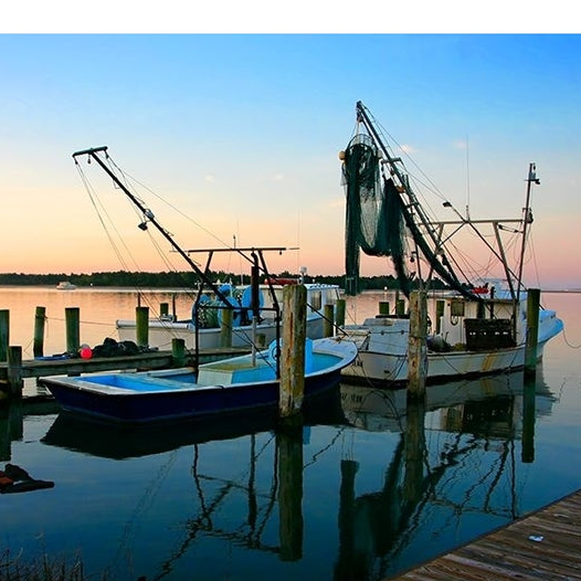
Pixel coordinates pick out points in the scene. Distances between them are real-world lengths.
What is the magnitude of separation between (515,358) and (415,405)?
6.37m

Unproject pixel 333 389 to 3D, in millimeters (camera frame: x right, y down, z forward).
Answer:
(1112, 2588, 19657)

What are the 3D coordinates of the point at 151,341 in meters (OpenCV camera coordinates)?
(-5.56, 2.05, 29.93)

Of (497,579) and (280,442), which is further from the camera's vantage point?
(280,442)

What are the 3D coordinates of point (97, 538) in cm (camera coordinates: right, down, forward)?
(-216, 277, 813)

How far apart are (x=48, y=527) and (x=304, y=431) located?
7429mm

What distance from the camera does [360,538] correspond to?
28.5 ft

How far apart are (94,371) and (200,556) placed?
11.5 m

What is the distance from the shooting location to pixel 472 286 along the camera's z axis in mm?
24570

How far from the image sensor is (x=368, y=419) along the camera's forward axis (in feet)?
55.9

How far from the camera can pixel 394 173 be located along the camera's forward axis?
67.2ft

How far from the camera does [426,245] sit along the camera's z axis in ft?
70.9

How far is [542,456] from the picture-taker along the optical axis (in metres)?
13.5

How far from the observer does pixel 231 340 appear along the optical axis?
23817 millimetres

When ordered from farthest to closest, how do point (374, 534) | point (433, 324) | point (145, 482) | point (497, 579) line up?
point (433, 324) → point (145, 482) → point (374, 534) → point (497, 579)

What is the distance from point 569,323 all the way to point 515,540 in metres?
58.8

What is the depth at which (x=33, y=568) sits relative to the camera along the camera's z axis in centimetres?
658

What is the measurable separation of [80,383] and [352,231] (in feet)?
25.7

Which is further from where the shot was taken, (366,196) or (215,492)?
(366,196)

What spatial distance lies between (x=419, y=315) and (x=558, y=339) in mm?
27365

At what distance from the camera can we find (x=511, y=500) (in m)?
10.4

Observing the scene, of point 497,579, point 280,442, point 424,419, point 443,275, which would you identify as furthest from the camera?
point 443,275

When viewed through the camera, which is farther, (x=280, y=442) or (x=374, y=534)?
(x=280, y=442)
